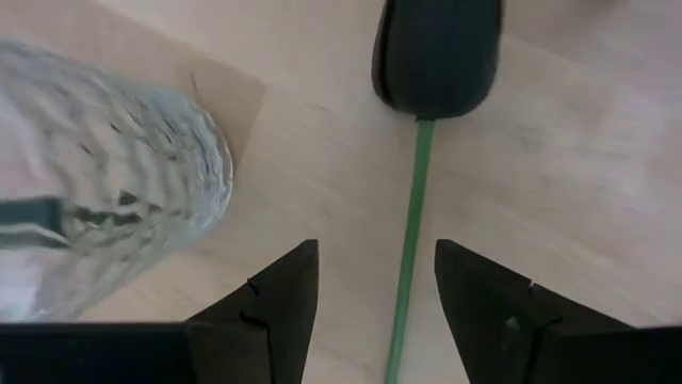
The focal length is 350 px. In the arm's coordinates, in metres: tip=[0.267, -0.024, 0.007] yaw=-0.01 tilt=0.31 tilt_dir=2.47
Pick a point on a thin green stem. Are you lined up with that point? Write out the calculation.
Thin green stem: at (410, 245)
Going straight down, the gripper lands at: (383, 238)
Error right in the image ≈ 0.010 m
Error up in the image ≈ -0.002 m
Image right, in the arm's axes = (cos(yaw), sin(yaw)) = (cos(-0.01), sin(-0.01)) = (1.000, -0.010)
Image up, in the arm's axes = (-sin(yaw), cos(yaw)) = (0.010, 1.000)
Move = error right × image right + error up × image up = 0.010 × (1.000, -0.010) + (-0.002) × (0.010, 1.000) = (0.010, -0.002) m
New position = tip + move = (0.267, -0.024) + (0.010, -0.002) = (0.277, -0.026) m
Distance to move = √(0.010² + (-0.002)²) = 0.010 m
Lined up (within 0.02 m)? 0.010 < 0.02, so yes
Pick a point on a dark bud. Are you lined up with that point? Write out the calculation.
Dark bud: at (437, 48)
Going straight down, the gripper lands at: (383, 238)
Error right in the image ≈ 0.016 m
Error up in the image ≈ 0.061 m
Image right, in the arm's axes = (cos(yaw), sin(yaw)) = (cos(-0.01), sin(-0.01)) = (1.000, -0.010)
Image up, in the arm's axes = (-sin(yaw), cos(yaw)) = (0.010, 1.000)
Move = error right × image right + error up × image up = 0.016 × (1.000, -0.010) + 0.061 × (0.010, 1.000) = (0.017, 0.061) m
New position = tip + move = (0.267, -0.024) + (0.017, 0.061) = (0.284, 0.037) m
Distance to move = √(0.017² + 0.061²) = 0.063 m
Lined up (within 0.02 m)? 0.063 ≥ 0.02, so no
